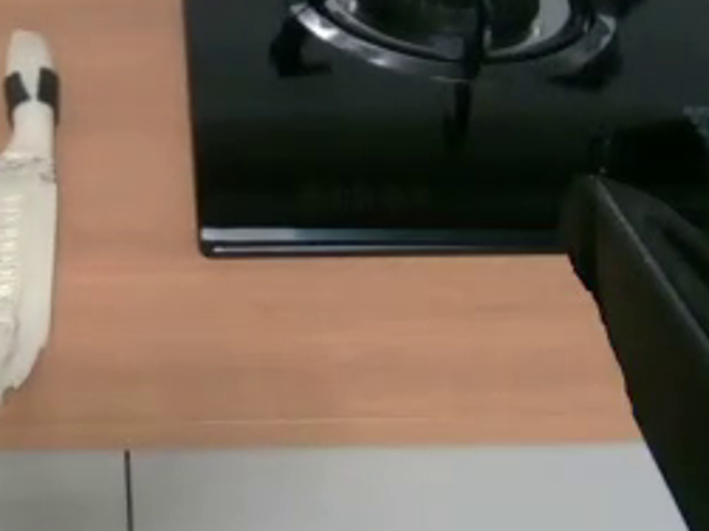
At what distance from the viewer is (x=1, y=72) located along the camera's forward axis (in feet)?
1.71

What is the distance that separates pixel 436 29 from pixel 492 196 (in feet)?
0.48

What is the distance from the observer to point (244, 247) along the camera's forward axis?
0.45 metres

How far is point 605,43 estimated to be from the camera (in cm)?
62.9

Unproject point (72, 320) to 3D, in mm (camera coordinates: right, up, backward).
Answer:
(-127, -25, -402)

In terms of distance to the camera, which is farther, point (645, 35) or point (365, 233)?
point (645, 35)

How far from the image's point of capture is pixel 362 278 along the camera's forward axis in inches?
17.84

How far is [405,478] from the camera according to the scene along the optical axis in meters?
0.46

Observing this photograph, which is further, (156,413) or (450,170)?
(450,170)

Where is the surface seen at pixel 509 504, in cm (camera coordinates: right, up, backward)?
(7.4, -12.0, -49.8)

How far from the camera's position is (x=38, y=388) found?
0.37 metres

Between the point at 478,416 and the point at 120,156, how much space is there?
8.82 inches

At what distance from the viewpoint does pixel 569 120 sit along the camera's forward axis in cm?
56.6

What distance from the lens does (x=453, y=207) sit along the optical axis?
496 millimetres

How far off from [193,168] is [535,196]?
0.589 ft

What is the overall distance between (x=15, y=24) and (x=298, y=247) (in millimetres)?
260

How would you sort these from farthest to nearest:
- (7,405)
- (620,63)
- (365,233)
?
1. (620,63)
2. (365,233)
3. (7,405)

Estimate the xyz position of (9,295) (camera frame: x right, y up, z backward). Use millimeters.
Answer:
(-152, -14, -389)

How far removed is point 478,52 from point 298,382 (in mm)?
276

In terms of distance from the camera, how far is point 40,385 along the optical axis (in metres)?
0.38

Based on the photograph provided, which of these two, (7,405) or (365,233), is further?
(365,233)

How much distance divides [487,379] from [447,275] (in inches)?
2.33

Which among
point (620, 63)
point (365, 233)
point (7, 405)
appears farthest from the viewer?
point (620, 63)
